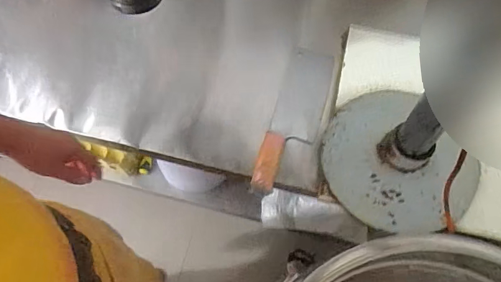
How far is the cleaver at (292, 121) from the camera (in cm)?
66.5
